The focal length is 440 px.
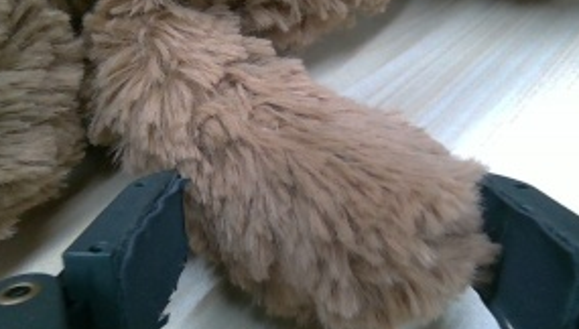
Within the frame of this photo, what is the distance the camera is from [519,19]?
0.194 meters

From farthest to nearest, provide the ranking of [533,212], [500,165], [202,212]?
[500,165], [202,212], [533,212]

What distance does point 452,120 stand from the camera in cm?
16.8

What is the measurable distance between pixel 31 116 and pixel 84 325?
0.077 metres

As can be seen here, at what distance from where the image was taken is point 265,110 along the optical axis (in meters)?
0.113

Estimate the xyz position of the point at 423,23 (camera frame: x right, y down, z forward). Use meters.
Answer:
(0.059, -0.062, 0.195)

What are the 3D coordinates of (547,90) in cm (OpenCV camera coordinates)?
(10.1, -2.9, 17.3)

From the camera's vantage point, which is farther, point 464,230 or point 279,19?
point 279,19

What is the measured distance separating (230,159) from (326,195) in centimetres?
2.7

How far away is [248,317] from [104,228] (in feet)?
0.204

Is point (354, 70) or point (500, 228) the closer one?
point (500, 228)

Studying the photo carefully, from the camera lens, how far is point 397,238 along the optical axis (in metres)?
0.091

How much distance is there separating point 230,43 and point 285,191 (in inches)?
2.28

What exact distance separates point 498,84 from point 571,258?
120 millimetres

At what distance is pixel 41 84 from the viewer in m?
0.126

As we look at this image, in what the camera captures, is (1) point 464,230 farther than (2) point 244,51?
No

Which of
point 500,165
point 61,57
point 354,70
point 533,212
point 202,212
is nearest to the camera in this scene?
point 533,212

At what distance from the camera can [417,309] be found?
0.093m

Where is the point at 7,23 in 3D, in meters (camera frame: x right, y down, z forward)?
(-0.075, -0.037, 0.117)

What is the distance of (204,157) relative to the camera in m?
0.112

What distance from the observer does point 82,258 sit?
71mm

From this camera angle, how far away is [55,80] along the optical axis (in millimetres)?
131

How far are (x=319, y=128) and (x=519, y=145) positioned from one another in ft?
0.308
